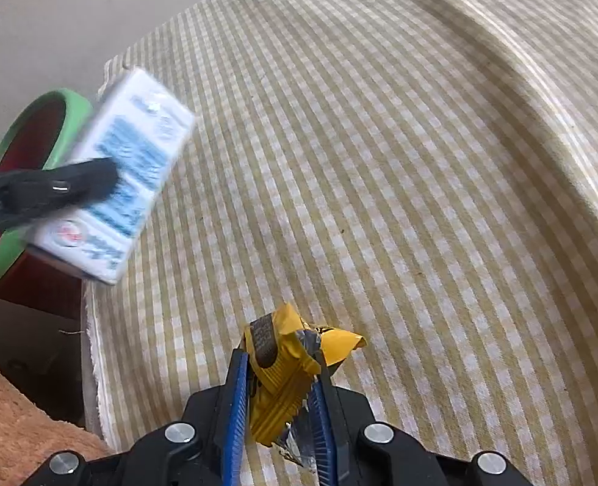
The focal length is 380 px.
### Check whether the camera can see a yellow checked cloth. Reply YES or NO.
YES

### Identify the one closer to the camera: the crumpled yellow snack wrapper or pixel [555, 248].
the crumpled yellow snack wrapper

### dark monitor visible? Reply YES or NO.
NO

